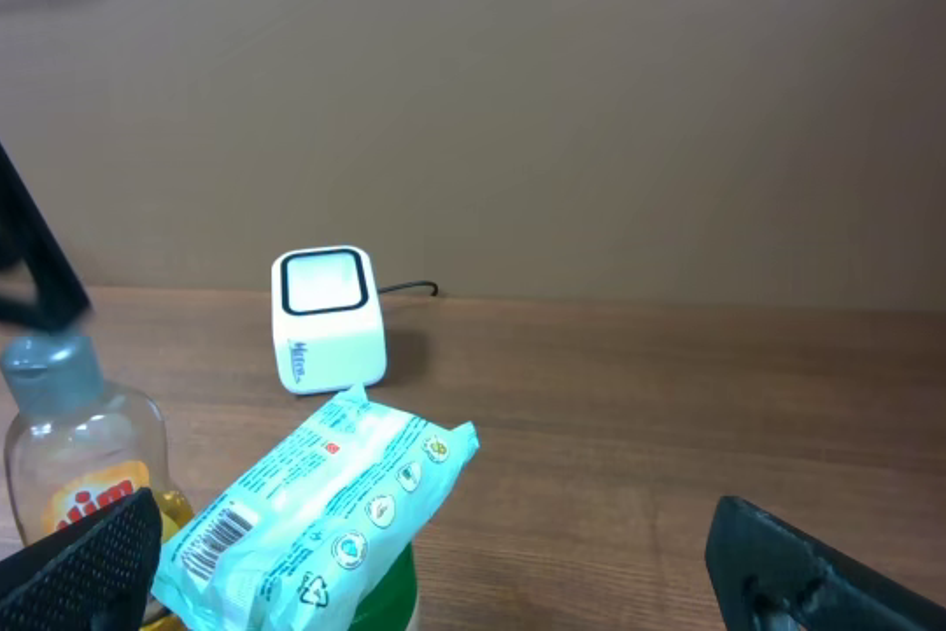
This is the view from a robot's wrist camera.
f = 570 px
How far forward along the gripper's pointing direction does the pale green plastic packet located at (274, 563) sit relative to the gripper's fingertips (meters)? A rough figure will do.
0.06 meters
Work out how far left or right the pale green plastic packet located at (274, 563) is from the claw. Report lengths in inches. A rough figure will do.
left 2 inches
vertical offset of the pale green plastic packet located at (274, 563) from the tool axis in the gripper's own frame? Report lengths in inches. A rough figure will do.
down 3 inches
